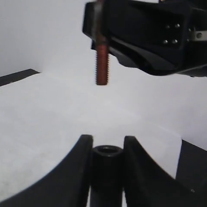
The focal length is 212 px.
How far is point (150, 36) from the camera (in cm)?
14.3
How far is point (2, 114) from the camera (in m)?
0.567
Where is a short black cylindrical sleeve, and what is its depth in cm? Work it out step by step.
Location: (107, 173)
Edges: (91, 175), (122, 176)
Size in pixels = √((122 − 91)² + (176 − 175)²) = 31 px
Real size ≈ 1.5 cm
Distance = focal length × real size / size in pixels = 212 × 1.5 / 31 = 10.3 cm
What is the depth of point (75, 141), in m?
0.550
